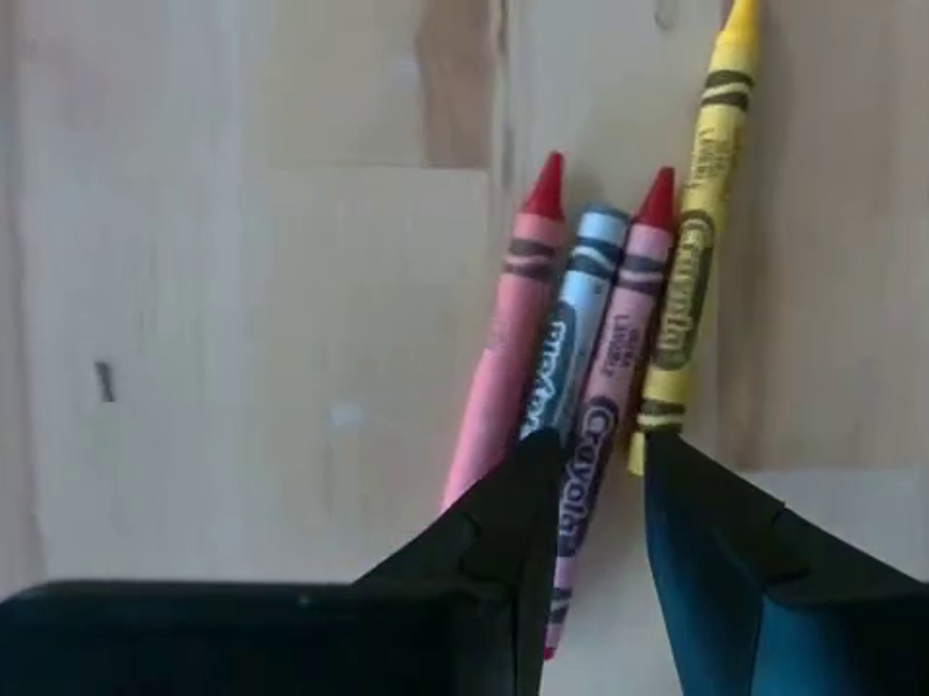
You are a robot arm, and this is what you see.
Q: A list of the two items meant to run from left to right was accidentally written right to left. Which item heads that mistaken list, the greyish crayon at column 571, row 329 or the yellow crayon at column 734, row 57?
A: the yellow crayon
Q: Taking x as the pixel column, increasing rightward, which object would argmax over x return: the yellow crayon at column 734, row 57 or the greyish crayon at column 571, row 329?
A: the yellow crayon
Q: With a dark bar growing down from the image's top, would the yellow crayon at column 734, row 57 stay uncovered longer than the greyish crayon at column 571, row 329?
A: no
